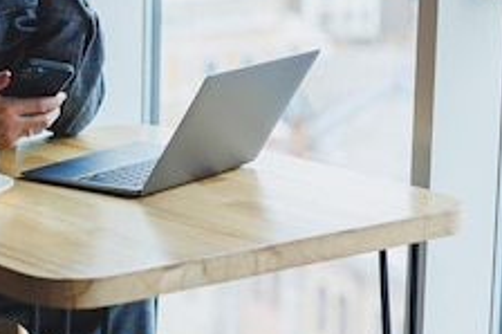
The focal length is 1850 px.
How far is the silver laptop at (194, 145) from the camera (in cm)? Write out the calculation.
Endpoints: (60, 187), (319, 51)
True size ≈ 38.5 cm
Apparent size = √((319 - 60)² + (187 - 51)²) = 293 px
Depth = focal length · true size / apparent size = 1850 · 38.5 / 293 = 243.1 cm
